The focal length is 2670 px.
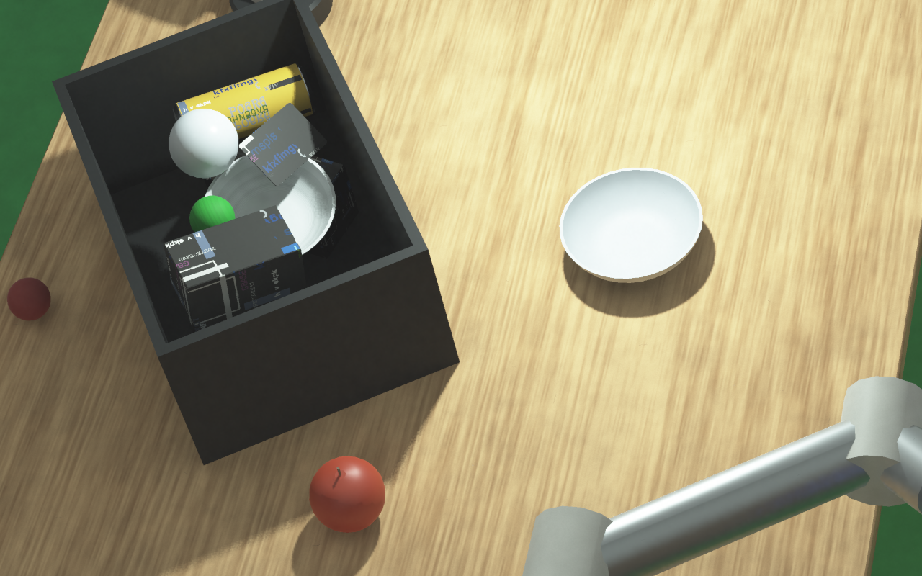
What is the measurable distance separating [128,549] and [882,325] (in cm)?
72.6

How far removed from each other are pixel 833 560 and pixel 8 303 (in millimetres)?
859

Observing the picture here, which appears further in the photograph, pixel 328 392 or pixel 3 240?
pixel 3 240

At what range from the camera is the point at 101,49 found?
287.7 centimetres

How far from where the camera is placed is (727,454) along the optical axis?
2.412 m

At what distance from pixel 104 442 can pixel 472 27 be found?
0.608 m

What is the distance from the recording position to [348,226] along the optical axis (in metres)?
2.654

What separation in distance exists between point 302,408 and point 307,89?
33.3 cm

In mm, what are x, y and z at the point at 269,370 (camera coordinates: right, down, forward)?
(-175, 75, 2441)

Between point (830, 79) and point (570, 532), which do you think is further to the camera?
point (830, 79)

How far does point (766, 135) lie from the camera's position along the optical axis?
8.667ft

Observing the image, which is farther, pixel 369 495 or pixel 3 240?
pixel 3 240

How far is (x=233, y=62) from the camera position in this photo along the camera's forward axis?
2.666m

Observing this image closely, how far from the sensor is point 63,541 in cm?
247.7

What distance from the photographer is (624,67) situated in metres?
2.732

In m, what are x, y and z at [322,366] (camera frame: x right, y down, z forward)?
(-0.128, 0.073, 2.463)

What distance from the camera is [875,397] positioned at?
80.89 inches
